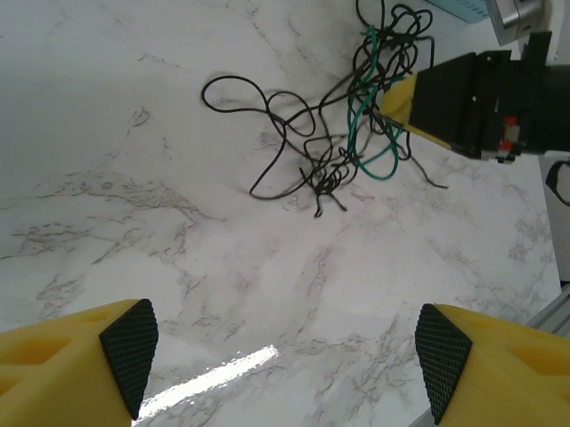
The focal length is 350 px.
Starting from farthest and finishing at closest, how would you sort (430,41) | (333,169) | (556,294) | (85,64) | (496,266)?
(556,294), (496,266), (430,41), (333,169), (85,64)

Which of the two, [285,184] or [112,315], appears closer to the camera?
[112,315]

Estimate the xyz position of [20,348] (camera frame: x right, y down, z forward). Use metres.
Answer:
(-0.053, 0.027, 0.069)

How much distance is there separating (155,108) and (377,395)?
0.911ft

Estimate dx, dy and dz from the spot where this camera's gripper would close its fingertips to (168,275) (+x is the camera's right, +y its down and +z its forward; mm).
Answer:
(-67, 6, 104)

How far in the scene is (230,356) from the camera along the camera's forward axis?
0.707ft

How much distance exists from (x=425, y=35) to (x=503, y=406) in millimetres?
433

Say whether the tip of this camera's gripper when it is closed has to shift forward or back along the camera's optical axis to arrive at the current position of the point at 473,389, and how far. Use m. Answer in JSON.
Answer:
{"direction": "back", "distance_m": 0.025}

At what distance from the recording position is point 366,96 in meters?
0.316

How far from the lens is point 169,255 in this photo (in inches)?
7.88

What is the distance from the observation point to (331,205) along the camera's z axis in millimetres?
281

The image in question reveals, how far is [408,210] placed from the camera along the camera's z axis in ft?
1.123

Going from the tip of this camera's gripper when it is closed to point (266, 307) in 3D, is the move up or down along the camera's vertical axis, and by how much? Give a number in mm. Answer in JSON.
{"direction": "down", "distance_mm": 34}

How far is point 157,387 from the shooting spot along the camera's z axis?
0.188 meters

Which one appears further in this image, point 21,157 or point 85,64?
point 85,64

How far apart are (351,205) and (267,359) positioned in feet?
0.460

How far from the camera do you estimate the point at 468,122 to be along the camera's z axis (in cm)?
22.7

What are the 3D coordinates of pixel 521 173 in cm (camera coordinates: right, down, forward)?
(36.5, -6.1, 52.7)

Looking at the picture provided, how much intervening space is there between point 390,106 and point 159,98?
0.534ft

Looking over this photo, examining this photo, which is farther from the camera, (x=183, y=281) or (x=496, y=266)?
(x=496, y=266)

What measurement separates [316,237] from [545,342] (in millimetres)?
199

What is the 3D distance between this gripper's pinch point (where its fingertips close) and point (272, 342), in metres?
0.151

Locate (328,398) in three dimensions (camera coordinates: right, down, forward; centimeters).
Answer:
(3.3, 13.8, 25.8)

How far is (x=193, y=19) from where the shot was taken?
8.86 inches

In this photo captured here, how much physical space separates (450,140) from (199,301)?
0.192 m

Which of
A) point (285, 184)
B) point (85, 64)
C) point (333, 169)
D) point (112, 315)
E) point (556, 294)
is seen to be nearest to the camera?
point (112, 315)

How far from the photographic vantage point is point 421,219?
35.4cm
